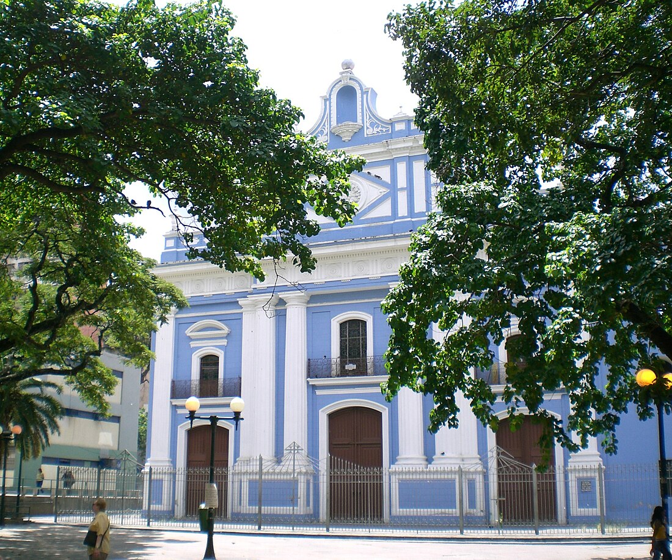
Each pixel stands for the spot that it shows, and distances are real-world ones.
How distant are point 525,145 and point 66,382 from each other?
16.1 metres

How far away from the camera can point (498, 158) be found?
12391 mm

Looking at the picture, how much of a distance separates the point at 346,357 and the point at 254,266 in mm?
12038

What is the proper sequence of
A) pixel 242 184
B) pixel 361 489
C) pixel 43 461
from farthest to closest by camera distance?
pixel 43 461
pixel 361 489
pixel 242 184

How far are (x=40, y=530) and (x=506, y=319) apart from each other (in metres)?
14.1

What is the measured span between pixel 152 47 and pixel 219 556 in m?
9.32

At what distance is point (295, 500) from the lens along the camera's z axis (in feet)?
80.6

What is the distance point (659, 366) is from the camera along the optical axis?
12141mm

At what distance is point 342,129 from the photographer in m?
27.2

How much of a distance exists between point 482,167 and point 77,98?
6.38 m

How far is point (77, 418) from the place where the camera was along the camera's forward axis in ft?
133

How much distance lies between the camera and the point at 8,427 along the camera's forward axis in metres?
26.7

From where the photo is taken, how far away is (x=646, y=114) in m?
11.2

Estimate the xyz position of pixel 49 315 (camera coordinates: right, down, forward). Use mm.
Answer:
(-6957, 852, 18766)

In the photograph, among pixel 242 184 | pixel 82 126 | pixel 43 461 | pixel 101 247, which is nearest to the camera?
pixel 82 126

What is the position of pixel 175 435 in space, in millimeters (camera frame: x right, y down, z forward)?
(-5676, 5482, 27281)

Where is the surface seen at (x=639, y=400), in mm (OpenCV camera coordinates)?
(4696, 1855, 11953)

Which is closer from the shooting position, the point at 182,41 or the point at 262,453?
the point at 182,41

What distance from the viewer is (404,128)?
26.6 m

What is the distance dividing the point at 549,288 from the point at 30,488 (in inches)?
1124

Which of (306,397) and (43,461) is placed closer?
(306,397)

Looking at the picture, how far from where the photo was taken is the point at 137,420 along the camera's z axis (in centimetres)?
4553
